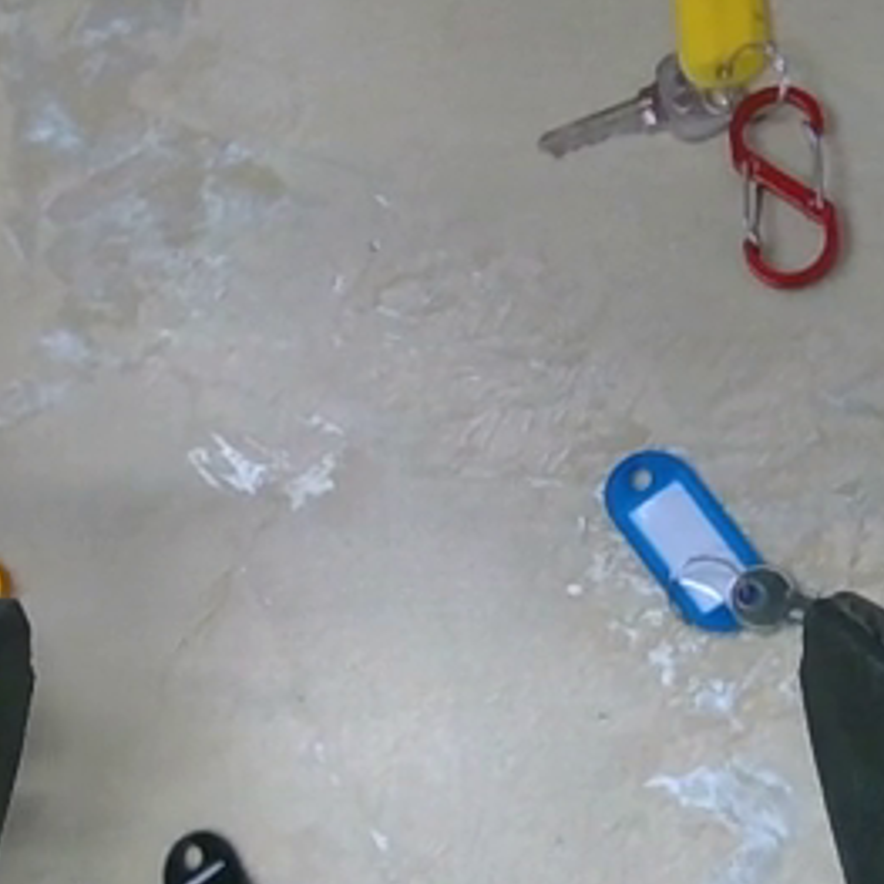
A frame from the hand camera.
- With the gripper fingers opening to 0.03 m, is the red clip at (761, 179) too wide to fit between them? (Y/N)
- N.
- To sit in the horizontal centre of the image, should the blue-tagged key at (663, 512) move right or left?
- Left.
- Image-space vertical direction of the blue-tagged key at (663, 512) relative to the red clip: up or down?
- Down.
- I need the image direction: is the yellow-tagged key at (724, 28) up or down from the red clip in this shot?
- Up.
